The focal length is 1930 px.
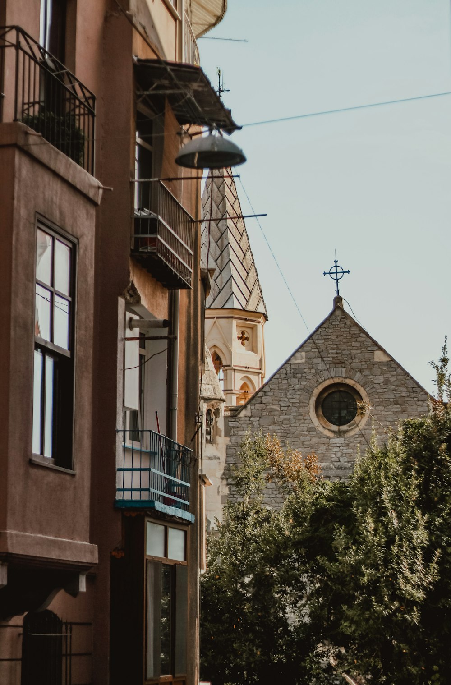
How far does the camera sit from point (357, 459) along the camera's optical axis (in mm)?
39884

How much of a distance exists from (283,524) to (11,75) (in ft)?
85.3

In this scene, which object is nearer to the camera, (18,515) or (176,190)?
(18,515)

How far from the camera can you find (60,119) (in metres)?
18.8

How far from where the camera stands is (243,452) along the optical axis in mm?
53296

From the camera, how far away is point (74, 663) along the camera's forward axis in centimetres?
1920

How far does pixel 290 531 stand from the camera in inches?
1635

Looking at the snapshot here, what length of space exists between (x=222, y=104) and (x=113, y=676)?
24.0 feet

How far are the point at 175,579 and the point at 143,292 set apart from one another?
11.1 feet

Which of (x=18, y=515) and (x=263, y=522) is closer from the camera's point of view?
(x=18, y=515)

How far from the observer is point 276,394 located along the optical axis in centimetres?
5806

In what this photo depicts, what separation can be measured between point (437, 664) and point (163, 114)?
12.9 metres

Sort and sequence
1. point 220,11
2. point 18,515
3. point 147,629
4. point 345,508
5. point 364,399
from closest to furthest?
1. point 18,515
2. point 147,629
3. point 220,11
4. point 345,508
5. point 364,399

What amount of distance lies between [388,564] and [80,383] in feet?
56.2

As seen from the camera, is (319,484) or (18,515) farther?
(319,484)

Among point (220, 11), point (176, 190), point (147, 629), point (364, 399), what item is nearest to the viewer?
point (147, 629)

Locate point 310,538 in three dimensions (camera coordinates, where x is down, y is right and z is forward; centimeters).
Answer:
(411, 180, 4048)

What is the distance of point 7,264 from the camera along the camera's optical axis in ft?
51.5

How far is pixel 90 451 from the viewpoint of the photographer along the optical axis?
18892mm

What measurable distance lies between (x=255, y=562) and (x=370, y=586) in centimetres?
822

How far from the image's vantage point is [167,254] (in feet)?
74.0

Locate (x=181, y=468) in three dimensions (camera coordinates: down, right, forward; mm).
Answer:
(1555, -541, 23726)

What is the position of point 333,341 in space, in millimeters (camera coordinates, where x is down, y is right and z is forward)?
(-27, 3262, 58439)
